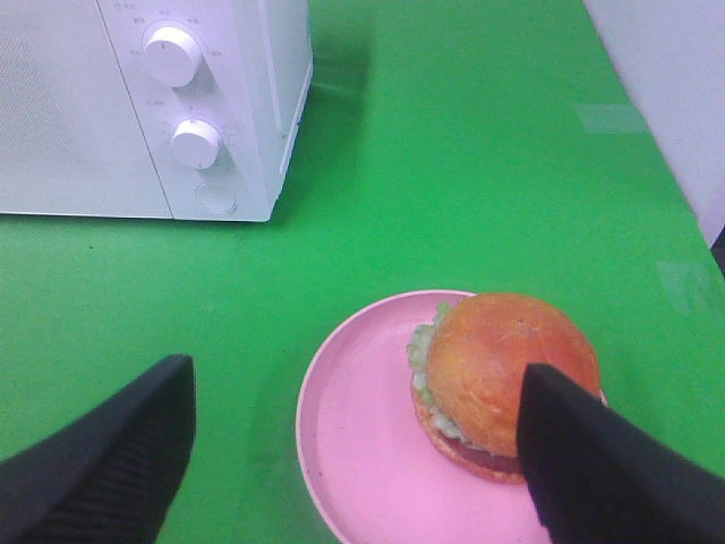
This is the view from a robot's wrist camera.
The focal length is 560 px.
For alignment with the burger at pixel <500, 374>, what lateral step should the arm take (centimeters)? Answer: 7.8 centimeters right or so.
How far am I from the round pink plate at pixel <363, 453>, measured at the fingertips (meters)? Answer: The gap is 0.278 meters.
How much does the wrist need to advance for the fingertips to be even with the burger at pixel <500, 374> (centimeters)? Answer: About 16.3 centimeters along the axis.
